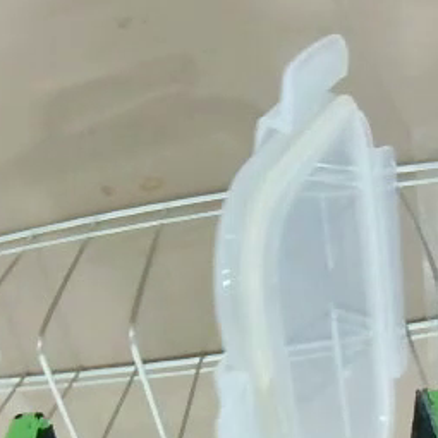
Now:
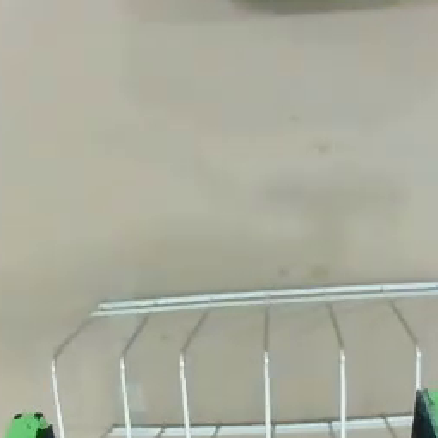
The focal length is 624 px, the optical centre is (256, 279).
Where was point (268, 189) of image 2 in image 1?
[64, 90]
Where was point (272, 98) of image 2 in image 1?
out of view
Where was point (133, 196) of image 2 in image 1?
out of view
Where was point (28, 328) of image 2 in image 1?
out of view
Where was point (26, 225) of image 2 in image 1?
out of view
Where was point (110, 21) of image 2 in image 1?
out of view
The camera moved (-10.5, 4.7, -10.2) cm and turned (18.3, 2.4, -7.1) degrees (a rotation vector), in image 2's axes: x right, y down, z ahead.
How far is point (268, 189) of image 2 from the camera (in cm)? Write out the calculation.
Match in image 1: (64, 90)
Lens distortion: too large to triangulate
Depth ≈ 39.1 cm
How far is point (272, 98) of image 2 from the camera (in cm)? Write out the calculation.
Match in image 1: out of view, so can't triangulate
Depth ≈ 38.2 cm
